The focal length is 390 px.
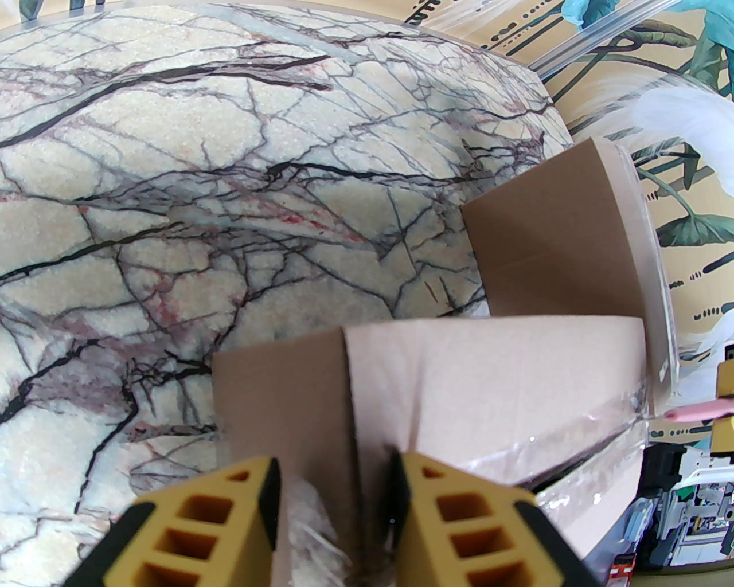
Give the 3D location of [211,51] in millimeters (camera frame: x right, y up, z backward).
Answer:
(-103, 196, -268)

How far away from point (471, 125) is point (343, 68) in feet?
0.587

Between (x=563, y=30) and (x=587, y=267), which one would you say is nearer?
(x=587, y=267)

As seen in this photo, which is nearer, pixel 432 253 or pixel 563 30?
pixel 432 253

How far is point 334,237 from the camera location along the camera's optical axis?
0.283m

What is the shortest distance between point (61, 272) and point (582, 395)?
283 millimetres

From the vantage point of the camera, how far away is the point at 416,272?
1.032ft

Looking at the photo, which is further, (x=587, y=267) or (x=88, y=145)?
(x=587, y=267)

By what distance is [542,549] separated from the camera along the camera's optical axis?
43 millimetres

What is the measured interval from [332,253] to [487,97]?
37.7cm

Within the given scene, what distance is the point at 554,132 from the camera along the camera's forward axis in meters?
0.571

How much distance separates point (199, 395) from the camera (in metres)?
0.212

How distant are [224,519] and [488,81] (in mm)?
606

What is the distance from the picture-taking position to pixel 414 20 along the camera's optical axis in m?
0.448

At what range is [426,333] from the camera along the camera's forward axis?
0.321 feet

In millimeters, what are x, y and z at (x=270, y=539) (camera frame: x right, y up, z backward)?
(-16, -65, -78)

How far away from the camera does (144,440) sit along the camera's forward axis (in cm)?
18.9

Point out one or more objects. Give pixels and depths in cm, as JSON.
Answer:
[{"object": "box", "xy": [487, 373], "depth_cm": 10.6}]
